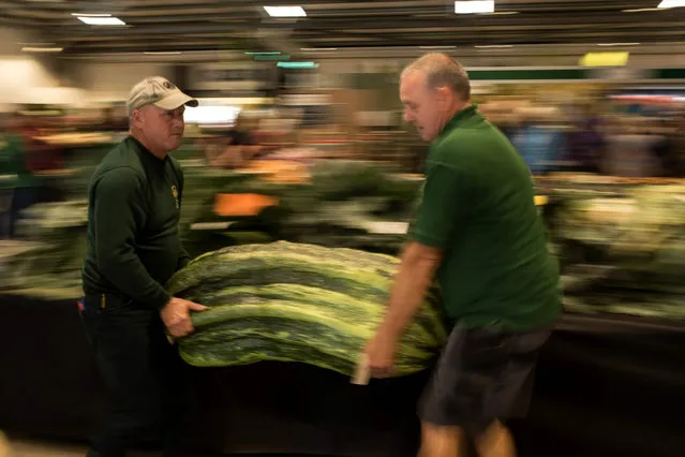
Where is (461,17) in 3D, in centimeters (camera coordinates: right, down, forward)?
(146, -259, 770)

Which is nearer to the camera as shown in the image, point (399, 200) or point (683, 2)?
point (399, 200)

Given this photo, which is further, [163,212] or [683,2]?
[683,2]

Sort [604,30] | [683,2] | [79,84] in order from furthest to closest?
[79,84] > [604,30] > [683,2]

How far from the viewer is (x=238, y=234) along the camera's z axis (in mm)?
2227

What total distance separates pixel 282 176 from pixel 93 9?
416 centimetres

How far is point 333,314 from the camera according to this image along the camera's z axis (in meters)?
1.75

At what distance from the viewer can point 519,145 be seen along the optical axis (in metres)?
3.34

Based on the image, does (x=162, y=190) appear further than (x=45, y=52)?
No

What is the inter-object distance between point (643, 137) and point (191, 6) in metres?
5.66

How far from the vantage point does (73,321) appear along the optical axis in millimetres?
2244

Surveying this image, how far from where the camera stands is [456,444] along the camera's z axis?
165 centimetres

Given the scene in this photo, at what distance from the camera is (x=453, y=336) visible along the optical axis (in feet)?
5.17

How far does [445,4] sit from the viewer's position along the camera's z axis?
7098mm

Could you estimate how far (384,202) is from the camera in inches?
89.0

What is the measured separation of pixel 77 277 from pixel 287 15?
4891mm

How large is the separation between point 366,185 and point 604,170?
1.63m

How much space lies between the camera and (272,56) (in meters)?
2.71

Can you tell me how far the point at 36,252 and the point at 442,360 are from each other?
1723mm

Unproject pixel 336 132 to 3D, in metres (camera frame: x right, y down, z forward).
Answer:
(-0.03, -0.39, 2.56)

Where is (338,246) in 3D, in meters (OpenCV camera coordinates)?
(-0.01, 0.06, 2.19)

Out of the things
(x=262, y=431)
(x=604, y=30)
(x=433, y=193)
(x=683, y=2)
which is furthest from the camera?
(x=604, y=30)

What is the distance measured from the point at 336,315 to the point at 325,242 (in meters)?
0.50
